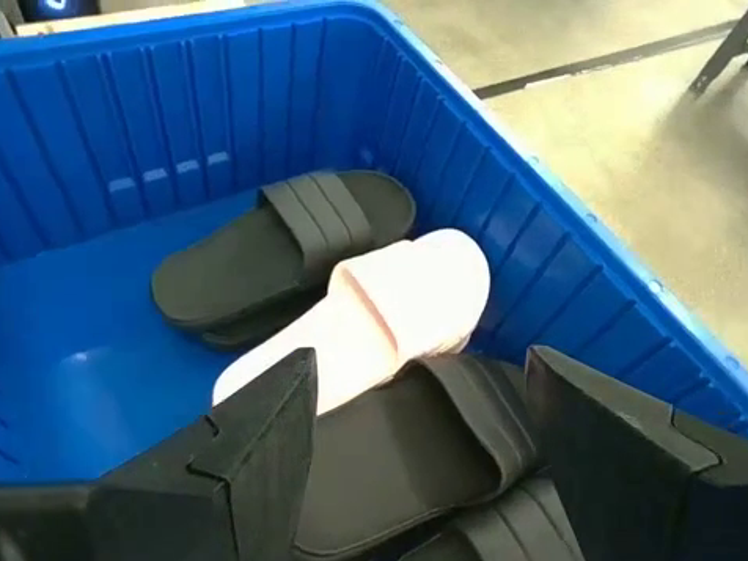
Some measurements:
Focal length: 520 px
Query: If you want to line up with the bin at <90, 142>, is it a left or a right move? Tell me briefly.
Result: left
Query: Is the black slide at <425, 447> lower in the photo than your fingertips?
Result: Yes.
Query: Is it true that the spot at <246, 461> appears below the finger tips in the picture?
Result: Yes.
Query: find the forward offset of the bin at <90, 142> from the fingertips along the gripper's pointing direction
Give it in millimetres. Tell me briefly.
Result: 354 millimetres or so.
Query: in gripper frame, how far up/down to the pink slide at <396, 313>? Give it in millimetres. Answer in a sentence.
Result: Move the gripper 99 millimetres down.
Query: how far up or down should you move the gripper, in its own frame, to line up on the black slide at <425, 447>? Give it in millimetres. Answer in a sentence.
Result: Move the gripper 171 millimetres down.
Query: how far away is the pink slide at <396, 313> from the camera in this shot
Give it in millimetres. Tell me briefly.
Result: 377 millimetres.
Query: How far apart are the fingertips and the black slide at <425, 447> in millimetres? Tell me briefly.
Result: About 256 millimetres from the black slide at <425, 447>.
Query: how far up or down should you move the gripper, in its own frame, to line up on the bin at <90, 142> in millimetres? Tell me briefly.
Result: 13 millimetres up in the wrist view.
